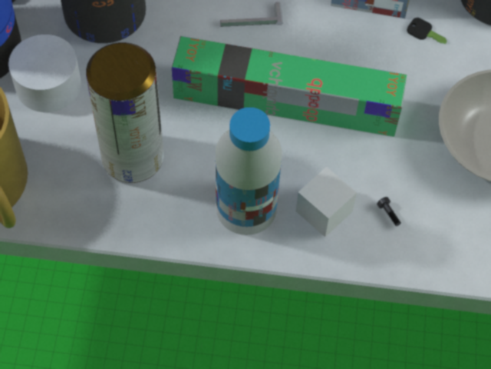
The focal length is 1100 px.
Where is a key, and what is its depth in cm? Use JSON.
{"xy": [423, 31], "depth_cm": 101.4}
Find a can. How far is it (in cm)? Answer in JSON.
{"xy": [126, 111], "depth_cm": 83.4}
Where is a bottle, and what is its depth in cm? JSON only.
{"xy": [248, 173], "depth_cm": 83.0}
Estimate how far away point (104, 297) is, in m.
1.73
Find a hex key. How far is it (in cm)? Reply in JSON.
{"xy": [257, 20], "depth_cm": 101.3}
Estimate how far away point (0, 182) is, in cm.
88.0
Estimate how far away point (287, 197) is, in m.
0.93
